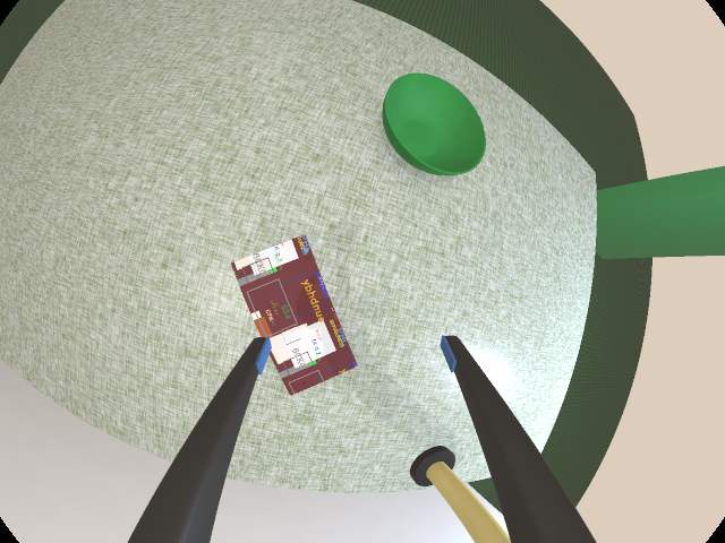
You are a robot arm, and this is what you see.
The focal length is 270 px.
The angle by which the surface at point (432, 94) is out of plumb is 27 degrees.
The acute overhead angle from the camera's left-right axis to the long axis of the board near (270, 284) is 69 degrees.
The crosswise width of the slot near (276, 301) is 0.8 inches.
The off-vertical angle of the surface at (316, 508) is 0 degrees.
